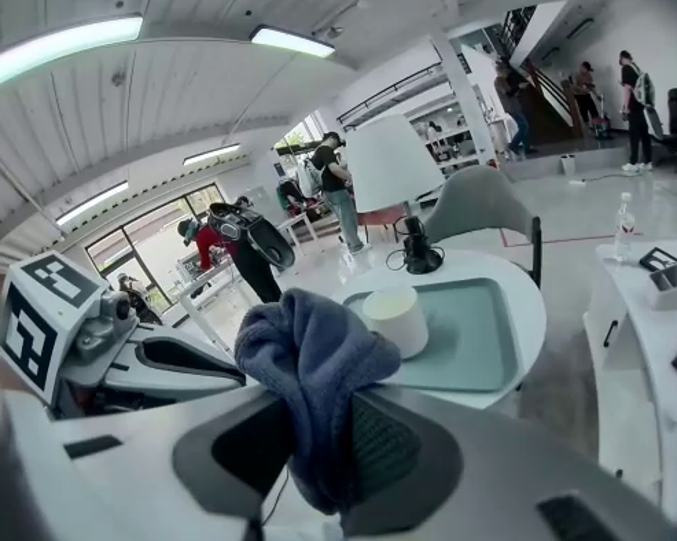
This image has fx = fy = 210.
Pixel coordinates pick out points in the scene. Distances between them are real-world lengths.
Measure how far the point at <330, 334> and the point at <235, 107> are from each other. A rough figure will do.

~4.0 meters

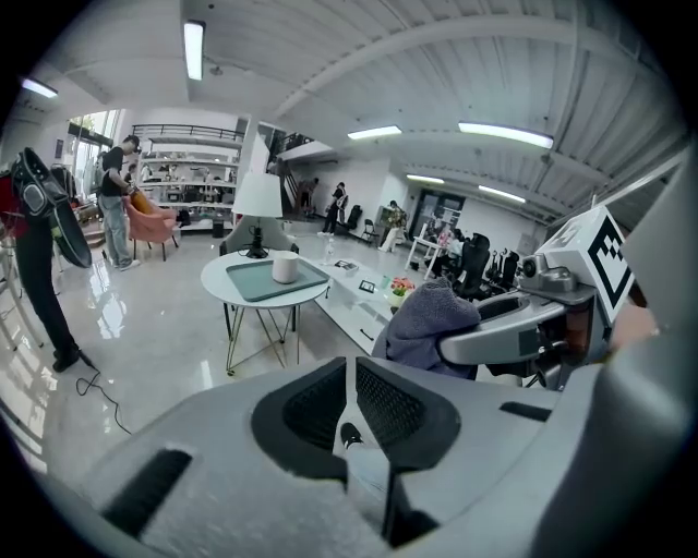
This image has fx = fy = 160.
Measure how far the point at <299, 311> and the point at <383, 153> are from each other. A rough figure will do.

~4.7 meters

